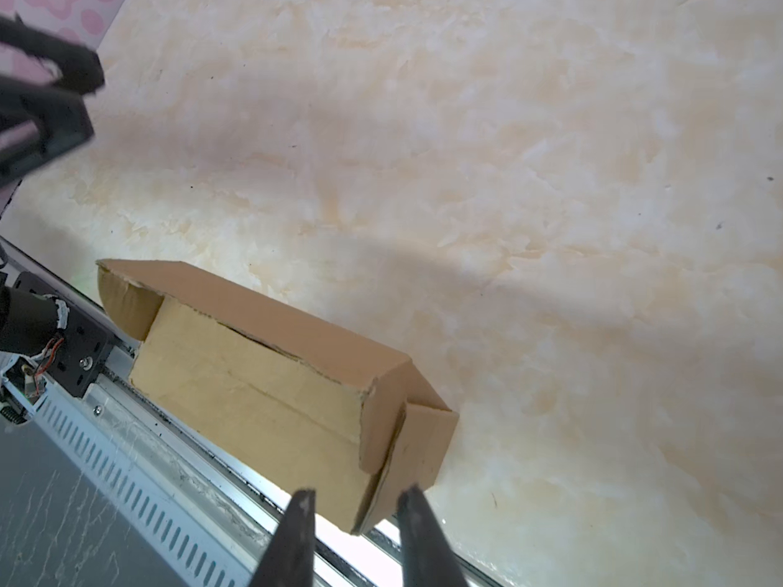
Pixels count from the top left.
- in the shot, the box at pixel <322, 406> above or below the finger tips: above
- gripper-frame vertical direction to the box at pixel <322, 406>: down
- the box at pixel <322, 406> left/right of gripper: left
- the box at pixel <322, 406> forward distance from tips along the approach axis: 78 millimetres
